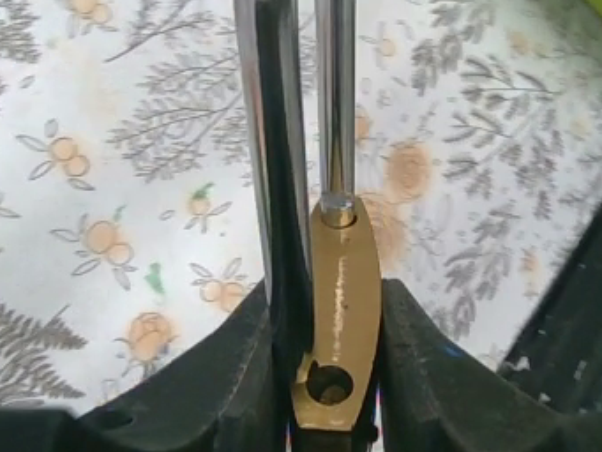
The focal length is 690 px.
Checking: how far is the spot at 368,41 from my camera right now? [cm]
34.7 centimeters

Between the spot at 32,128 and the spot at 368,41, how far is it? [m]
0.167 meters

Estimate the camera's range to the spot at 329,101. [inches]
4.7 inches

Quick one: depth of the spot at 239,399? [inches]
3.3 inches

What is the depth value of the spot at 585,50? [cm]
43.2 centimeters

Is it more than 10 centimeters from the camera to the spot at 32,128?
Yes

